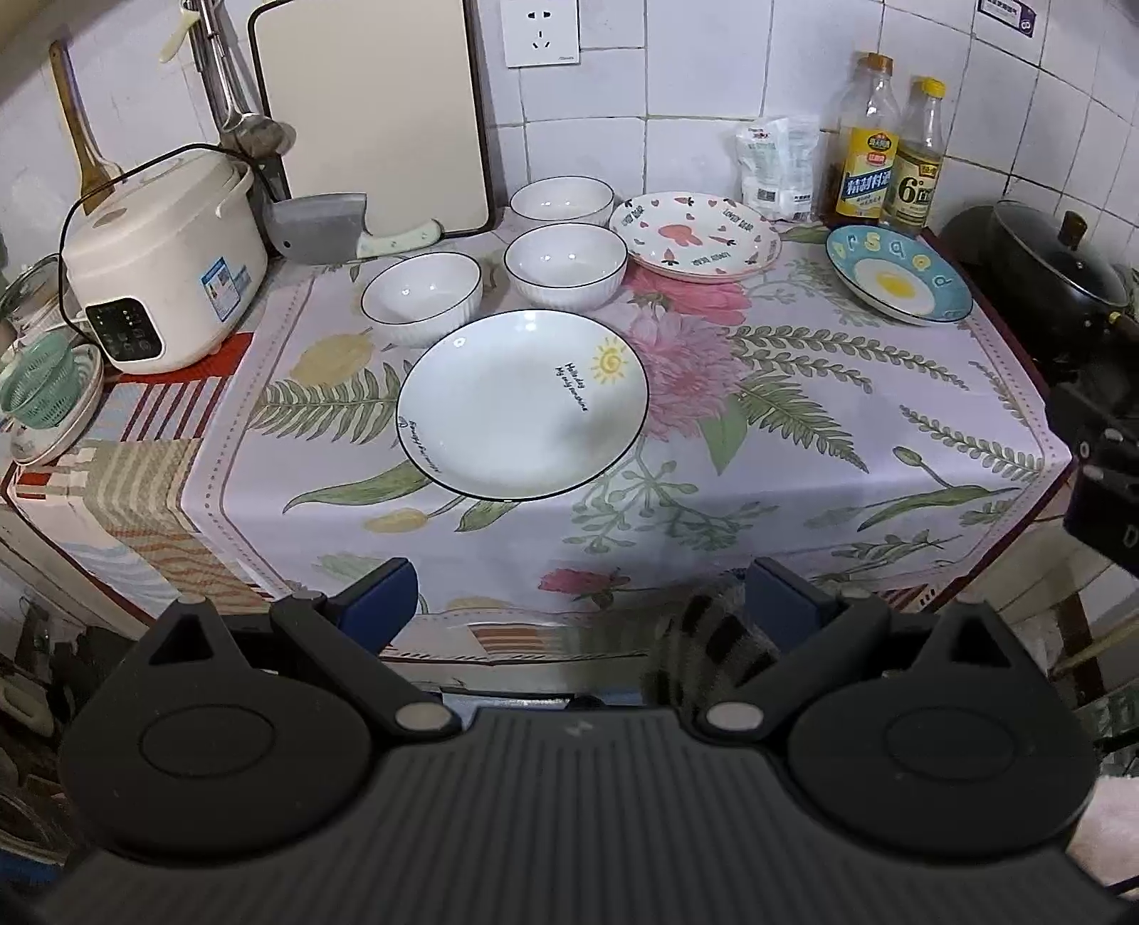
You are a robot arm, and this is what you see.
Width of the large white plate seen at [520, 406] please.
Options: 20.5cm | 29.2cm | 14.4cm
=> 20.5cm
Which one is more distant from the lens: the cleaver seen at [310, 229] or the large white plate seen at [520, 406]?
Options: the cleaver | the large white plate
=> the cleaver
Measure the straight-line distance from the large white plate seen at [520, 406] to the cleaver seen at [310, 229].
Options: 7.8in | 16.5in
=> 16.5in
